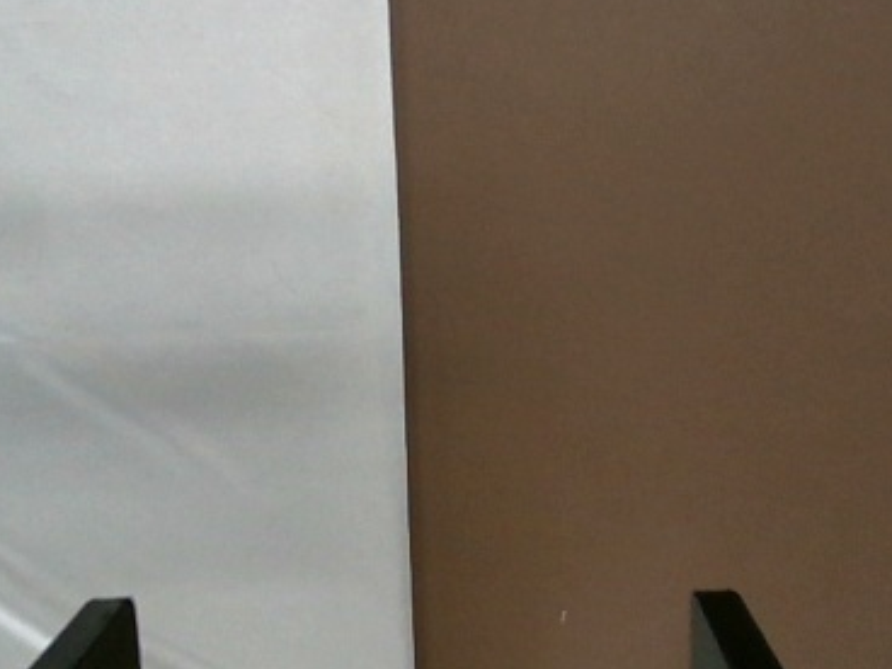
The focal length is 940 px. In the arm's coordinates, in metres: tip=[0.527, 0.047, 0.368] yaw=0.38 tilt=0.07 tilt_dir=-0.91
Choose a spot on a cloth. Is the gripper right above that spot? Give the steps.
Cloth: pixel (47, 151)
Where the gripper would land: (440, 250)
Error right in the picture ≈ -0.213 m
Error up in the picture ≈ 0.058 m
Picture right, in the arm's axes = (cos(yaw), sin(yaw)) = (cos(0.38), sin(0.38)) = (0.929, 0.371)
Picture up, in the arm's axes = (-sin(yaw), cos(yaw)) = (-0.371, 0.929)
Move = error right × picture right + error up × picture up = -0.213 × (0.929, 0.371) + 0.058 × (-0.371, 0.929) = (-0.219, -0.025) m
Goal = tip + move = (0.527, 0.047) + (-0.219, -0.025) = (0.308, 0.022) m
Length of the move = √((-0.219)² + (-0.025)²) = 0.220 m
Lined up (within 0.02 m)? 0.220 ≥ 0.02, so no
